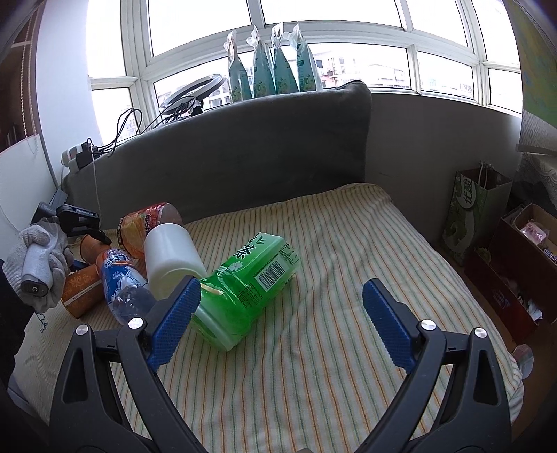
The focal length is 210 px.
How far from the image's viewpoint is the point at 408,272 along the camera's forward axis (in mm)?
205

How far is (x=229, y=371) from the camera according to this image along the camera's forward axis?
0.153m

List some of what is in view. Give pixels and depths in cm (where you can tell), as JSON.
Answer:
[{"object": "white container", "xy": [173, 258], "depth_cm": 20.3}, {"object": "gripped cup", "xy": [90, 244]}, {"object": "green tea bottle", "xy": [248, 282], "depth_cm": 17.8}, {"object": "orange-labelled bottle", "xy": [145, 223], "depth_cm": 27.2}, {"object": "blue-labelled bottle", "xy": [121, 278], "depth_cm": 18.9}]

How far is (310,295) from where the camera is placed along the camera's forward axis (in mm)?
214

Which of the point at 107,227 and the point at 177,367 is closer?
the point at 177,367

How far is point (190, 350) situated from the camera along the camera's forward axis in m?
0.174

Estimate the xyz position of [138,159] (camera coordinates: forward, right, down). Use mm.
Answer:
(373, -302, -132)

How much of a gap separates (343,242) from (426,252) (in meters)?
0.111

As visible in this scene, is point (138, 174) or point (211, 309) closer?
point (211, 309)

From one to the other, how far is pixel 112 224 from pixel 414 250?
2.106ft

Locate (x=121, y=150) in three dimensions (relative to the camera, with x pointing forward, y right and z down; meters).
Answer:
(0.358, -0.349, -0.156)

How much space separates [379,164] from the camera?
418mm

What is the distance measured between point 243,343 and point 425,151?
51.4 cm

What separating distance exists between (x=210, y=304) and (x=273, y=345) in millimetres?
71

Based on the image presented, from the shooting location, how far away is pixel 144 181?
0.396 metres

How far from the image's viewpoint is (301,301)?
210mm

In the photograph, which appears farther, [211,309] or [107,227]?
[107,227]

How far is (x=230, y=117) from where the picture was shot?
35.8 cm
